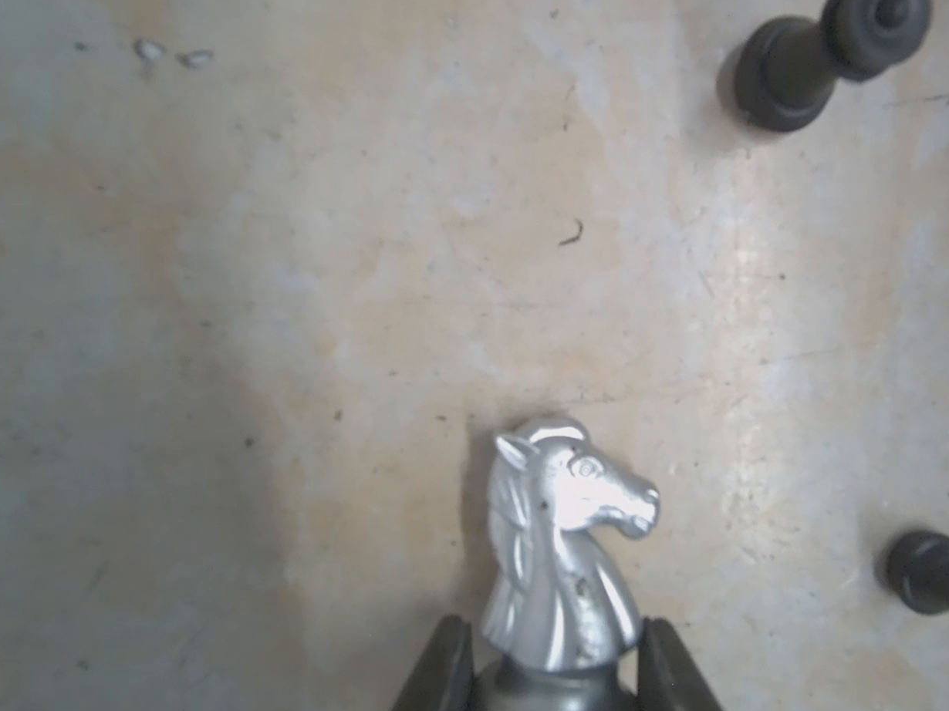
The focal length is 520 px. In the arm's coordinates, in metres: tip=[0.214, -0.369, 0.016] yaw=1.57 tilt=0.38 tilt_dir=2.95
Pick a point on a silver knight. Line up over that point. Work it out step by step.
Silver knight: at (565, 531)
Going straight down, the gripper lands at: (536, 623)
Error right in the image ≈ 0.004 m
Error up in the image ≈ 0.022 m
Image right, in the arm's axes = (cos(yaw), sin(yaw)) = (cos(1.57), sin(1.57)) = (0.001, 1.000)
Image up, in the arm's axes = (-sin(yaw), cos(yaw)) = (-1.000, 0.001)
Move = error right · image right + error up · image up = 0.004 · (0.001, 1.000) + 0.022 · (-1.000, 0.001) = (-0.022, 0.004) m
Target = tip + move = (0.214, -0.369) + (-0.022, 0.004) = (0.192, -0.365) m
Length of the move = √((-0.022)² + 0.004²) = 0.022 m
Lined up to begin with (within 0.02 m)? 0.022 ≥ 0.02, so no
